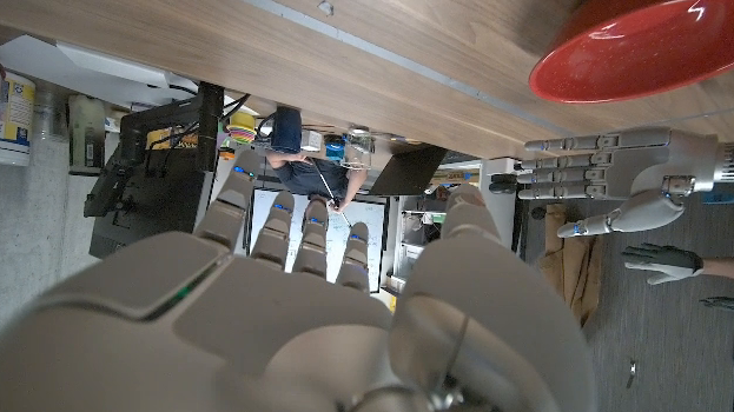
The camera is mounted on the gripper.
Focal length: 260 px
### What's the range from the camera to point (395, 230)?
About 2560 millimetres.

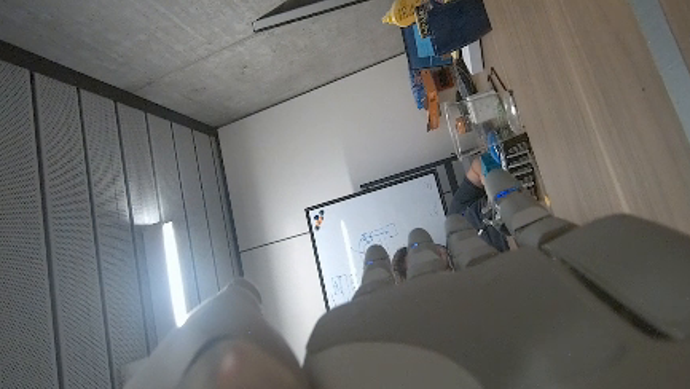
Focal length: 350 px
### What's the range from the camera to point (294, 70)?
About 2144 millimetres.

